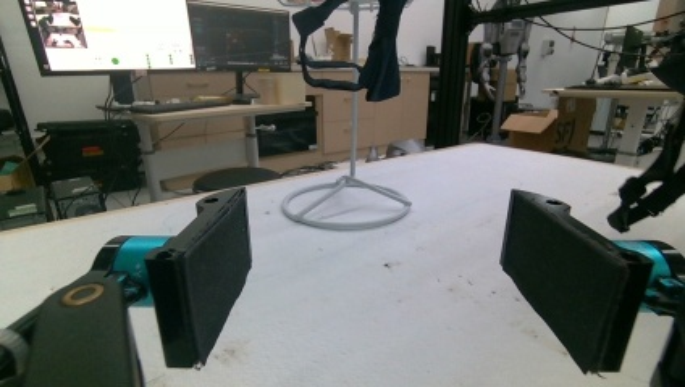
[request] Would the spot at [251, 197] be farther from the viewpoint than the spot at [312, 144]?
a. Yes
b. No
[reply] b. No
[request] camera to the spot at [209, 81] distance pls
a. 114 centimeters
b. 1074 centimeters
c. 241 centimeters
d. 509 centimeters
[reply] c. 241 centimeters
[request] what depth is the spot at [262, 83] at
a. 88 centimeters
b. 166 centimeters
[reply] b. 166 centimeters
[request] Measure the straight-line distance from the spot at [385, 18] to the spot at [312, 144].
a. 168 centimeters
b. 496 centimeters
c. 853 centimeters
d. 289 centimeters
[reply] d. 289 centimeters
[request] Which has more distance from the camera: the spot at [540, 342] or the spot at [385, 18]?
a. the spot at [540, 342]
b. the spot at [385, 18]
[reply] b. the spot at [385, 18]
[request] For this image, determine the depth of the spot at [75, 195].
a. 205 centimeters
b. 139 centimeters
[reply] b. 139 centimeters
[request] Could you tell me how far apart the spot at [75, 195] and the spot at [251, 197] really are?
a. 138 centimeters
b. 65 centimeters
c. 290 centimeters
d. 609 centimeters
[reply] a. 138 centimeters
[request] How far apart, point to point, are the spot at [540, 342] and the spot at [209, 81]?
a. 260 centimeters
b. 414 centimeters
c. 661 centimeters
[reply] a. 260 centimeters
